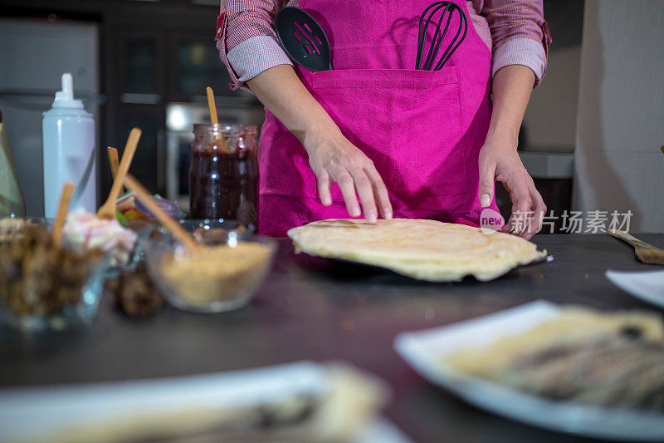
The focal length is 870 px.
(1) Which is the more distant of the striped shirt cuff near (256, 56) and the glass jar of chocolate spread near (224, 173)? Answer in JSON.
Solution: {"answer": "striped shirt cuff"}
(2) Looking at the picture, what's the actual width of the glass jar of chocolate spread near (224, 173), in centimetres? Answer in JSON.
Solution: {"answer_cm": 8.9}
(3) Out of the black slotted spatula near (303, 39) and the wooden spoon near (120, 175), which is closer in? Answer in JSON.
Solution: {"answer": "wooden spoon"}
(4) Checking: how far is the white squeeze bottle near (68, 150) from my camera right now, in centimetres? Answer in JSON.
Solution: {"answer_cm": 105.8}
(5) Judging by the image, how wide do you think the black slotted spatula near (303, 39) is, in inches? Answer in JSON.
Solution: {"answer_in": 2.7}
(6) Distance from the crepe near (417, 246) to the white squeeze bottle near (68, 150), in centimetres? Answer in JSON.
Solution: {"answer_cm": 44.0}
